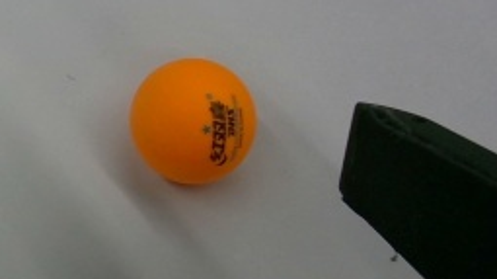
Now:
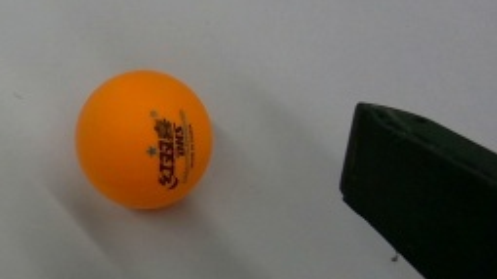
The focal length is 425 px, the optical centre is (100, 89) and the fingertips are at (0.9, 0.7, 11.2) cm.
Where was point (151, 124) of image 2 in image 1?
[207, 105]
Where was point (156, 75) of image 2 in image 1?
[209, 63]
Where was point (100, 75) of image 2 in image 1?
[151, 62]
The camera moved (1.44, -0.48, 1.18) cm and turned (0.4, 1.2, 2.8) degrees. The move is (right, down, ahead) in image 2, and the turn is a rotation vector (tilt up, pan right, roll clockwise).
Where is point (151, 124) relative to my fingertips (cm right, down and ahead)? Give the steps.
In image 1: (207, 105)
Lens distortion: small
Without the rotation = (207, 105) rotated by (-0.4, -1.2, -2.8) degrees = (198, 103)
Parallax in x = 198 − 151 = 47 px
Pixels from centre = 198 − 100 = 98 px
Depth = (focal length × move right − pixels from centre × move ahead) / parallax = (425 × 1.44 − 98 × 1.18) / 47 = (612 − 115.64) / 47 = 496.36 / 47 = 10.6 cm
Right of the camera = (x − centre x) × depth / focal length = (151 − 100) × 10.6 / 425 = 1.3 cm
Down from the camera = (y − centre y) × depth / focal length = (124 − 89) × 10.6 / 425 = 0.9 cm
Offset = (right, down, depth) − fingertips = (1.3, 0.9, 10.6) − (0.9, 0.7, 11.2) = (0.4, 0.2, -0.6) cm
Between the fingers? yes
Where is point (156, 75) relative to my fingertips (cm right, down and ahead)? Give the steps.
In image 1: (209, 63)
Lens distortion: small
Without the rotation = (209, 63) rotated by (-0.4, -1.2, -2.8) degrees = (198, 61)
Parallax in x = 198 − 156 = 42 px
Pixels from centre = 198 − 100 = 98 px
Depth = (focal length × move right − pixels from centre × move ahead) / parallax = (425 × 1.44 − 98 × 1.18) / 42 = (612 − 115.64) / 42 = 496.36 / 42 = 11.8 cm
Right of the camera = (x − centre x) × depth / focal length = (156 − 100) × 11.8 / 425 = 1.6 cm
Down from the camera = (y − centre y) × depth / focal length = (75 − 89) × 11.8 / 425 = -0.4 cm
Offset = (right, down, depth) − fingertips = (1.6, -0.4, 11.8) − (0.9, 0.7, 11.2) = (0.7, -1.1, 0.6) cm
Between the fingers? maybe
